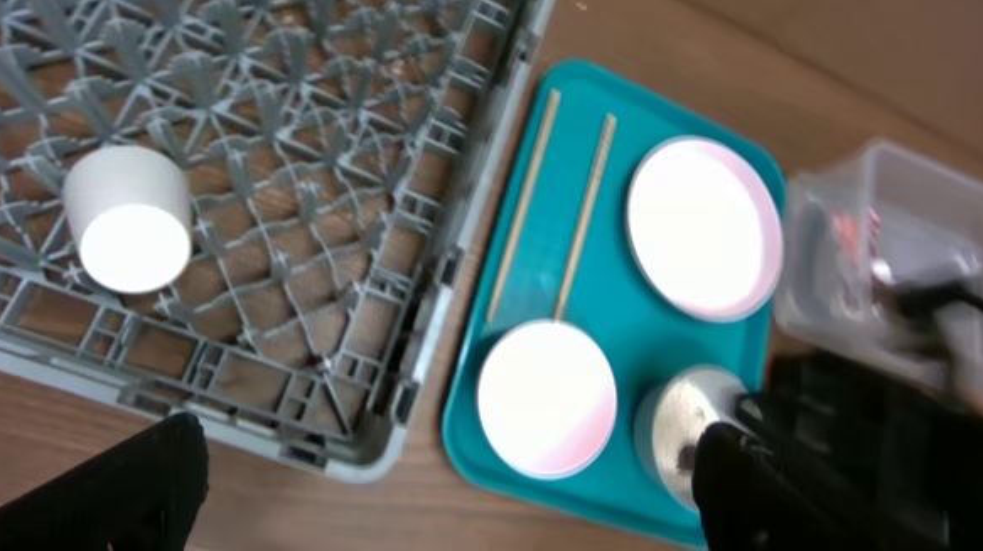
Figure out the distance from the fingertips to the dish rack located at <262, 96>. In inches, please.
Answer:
14.8 inches
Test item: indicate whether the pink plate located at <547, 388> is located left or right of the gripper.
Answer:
right
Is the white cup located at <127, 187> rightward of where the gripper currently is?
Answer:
no
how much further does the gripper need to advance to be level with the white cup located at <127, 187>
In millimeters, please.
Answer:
229 millimeters
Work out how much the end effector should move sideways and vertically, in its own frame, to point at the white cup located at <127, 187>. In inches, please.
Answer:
left by 7.5 inches, then down by 1.4 inches
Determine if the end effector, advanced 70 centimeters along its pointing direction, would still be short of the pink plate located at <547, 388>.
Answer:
no
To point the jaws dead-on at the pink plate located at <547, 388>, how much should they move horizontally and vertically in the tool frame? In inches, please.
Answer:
right by 3.1 inches, then down by 9.3 inches
